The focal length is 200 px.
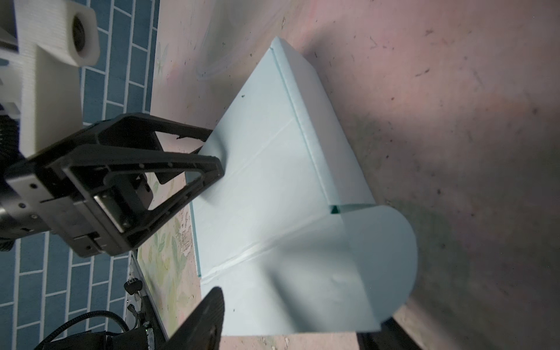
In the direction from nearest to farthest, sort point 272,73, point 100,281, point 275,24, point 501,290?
1. point 501,290
2. point 272,73
3. point 275,24
4. point 100,281

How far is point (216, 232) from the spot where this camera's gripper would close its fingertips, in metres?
0.077

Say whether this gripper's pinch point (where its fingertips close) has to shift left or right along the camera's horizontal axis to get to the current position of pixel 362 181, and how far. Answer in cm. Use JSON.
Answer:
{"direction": "right", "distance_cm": 4.5}

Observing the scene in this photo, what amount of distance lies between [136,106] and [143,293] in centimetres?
46.6

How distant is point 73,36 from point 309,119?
147mm

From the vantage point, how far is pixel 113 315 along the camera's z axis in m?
0.419

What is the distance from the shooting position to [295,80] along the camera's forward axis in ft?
0.344

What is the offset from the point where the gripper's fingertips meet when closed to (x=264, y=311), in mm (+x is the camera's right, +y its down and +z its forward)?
(-10, 14, 12)

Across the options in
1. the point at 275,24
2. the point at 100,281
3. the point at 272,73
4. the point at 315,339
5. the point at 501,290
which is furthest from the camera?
the point at 100,281

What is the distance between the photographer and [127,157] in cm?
11.6

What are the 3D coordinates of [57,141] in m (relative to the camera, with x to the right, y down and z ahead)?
(-0.149, -0.026, 0.130)

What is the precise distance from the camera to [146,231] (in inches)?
5.41

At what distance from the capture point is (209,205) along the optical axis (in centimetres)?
16.2

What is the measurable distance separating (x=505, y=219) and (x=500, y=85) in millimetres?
51

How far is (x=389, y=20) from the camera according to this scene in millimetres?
112

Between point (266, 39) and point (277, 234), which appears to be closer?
point (277, 234)

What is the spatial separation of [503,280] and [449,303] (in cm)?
2.2

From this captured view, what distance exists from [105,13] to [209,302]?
2.384 feet

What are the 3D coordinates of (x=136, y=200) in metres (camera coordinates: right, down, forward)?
(-0.103, 0.011, 0.137)

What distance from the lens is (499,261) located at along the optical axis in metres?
0.078

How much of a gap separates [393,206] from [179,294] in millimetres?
346

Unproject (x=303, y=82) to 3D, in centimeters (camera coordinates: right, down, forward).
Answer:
(1.1, -5.3, 11.2)

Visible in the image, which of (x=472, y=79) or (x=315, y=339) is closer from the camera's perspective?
(x=472, y=79)

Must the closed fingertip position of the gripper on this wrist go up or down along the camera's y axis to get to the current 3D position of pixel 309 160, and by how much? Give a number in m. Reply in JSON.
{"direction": "up", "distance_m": 0.060}

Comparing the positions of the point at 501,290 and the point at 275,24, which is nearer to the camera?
the point at 501,290

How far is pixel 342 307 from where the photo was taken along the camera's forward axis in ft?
0.246

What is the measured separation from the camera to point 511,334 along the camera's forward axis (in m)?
0.075
